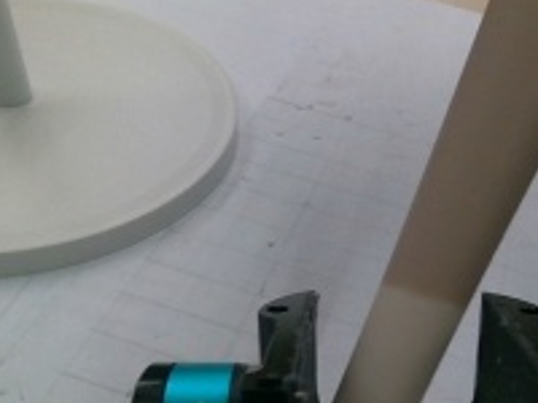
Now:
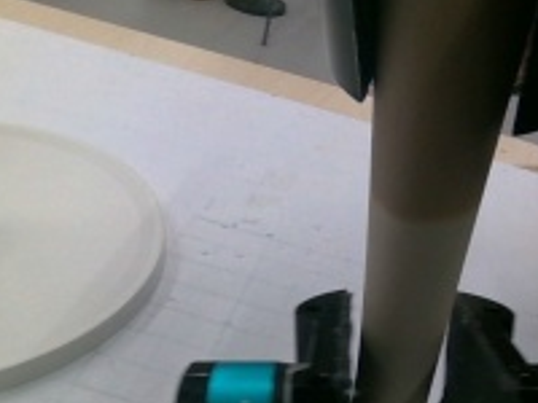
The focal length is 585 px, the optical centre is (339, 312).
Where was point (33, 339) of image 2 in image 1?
[106, 212]
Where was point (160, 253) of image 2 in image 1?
[233, 131]
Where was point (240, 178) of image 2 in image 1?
[315, 60]
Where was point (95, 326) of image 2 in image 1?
[169, 201]
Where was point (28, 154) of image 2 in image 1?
[93, 30]
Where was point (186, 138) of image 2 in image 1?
[256, 18]
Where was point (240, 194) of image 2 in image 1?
[315, 76]
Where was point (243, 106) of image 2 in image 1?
out of view
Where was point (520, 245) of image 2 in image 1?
out of view
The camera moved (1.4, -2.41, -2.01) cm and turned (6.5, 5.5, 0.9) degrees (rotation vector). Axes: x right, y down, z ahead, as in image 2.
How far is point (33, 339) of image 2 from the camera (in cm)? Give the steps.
Match in image 1: (106, 212)
Lens distortion: small
Corrected for the turn = (106, 212) rotated by (-6.5, -5.5, -0.9) degrees = (41, 281)
Parallax in y = 281 - 339 = -58 px
Pixels from centre = 281 - 312 = -31 px
Depth = (focal length * move down - pixels from centre * move ahead) / parallax = (585 * (-2.41) - (-31) * (-2.01)) / (-58) = (-1409.85 - 62.31) / (-58) = -1472.16 / (-58) = 25.4 cm
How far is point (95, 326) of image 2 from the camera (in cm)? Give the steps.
Match in image 1: (169, 201)
Lens distortion: small
Corrected for the turn = (169, 201) rotated by (-6.5, -5.5, -0.9) degrees = (108, 269)
Parallax in y = 269 - 326 = -57 px
Pixels from centre = 269 - 312 = -43 px
Depth = (focal length * move down - pixels from centre * move ahead) / parallax = (585 * (-2.41) - (-43) * (-2.01)) / (-57) = (-1409.85 - 86.43) / (-57) = -1496.28 / (-57) = 26.3 cm
